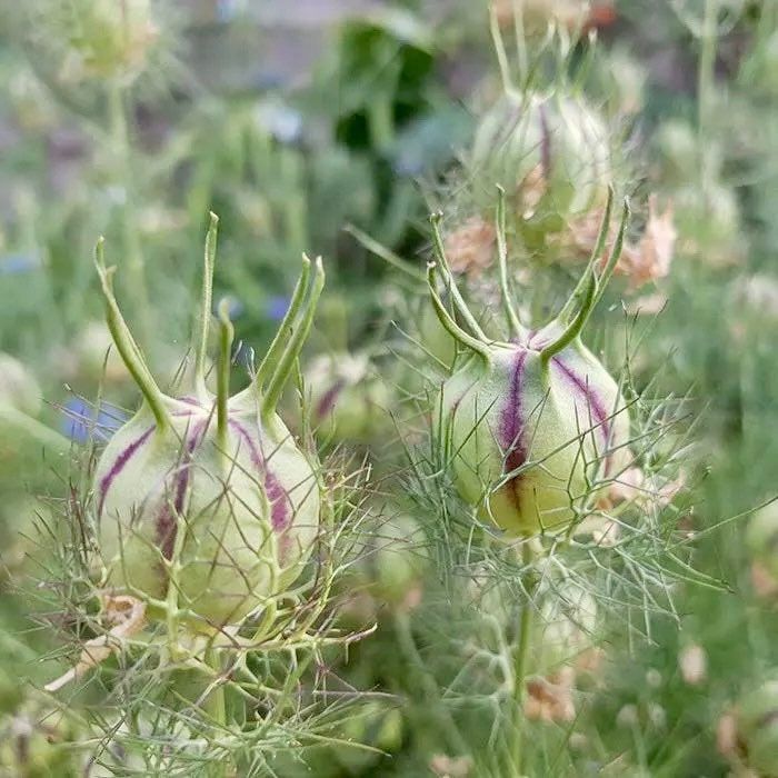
How wide should I open the fingers to get around the nigella seed pod at pixel (207, 477)?

Approximately 2.5 cm.

In the real world, how long is the nigella seed pod at pixel (207, 477)?

Roughly 4.7 cm at its longest.

What length does the purple stripe on pod at pixel (514, 429) have?

It comes to about 2.0 cm.

What's farther from the viewpoint: the faded flower petal at pixel (471, 247) or the nigella seed pod at pixel (207, 477)?

I'd go with the faded flower petal.

Length of the straight line joining the purple stripe on pod at pixel (514, 429) and the faded flower petal at pixel (471, 247)?

About 6.8 cm apart.

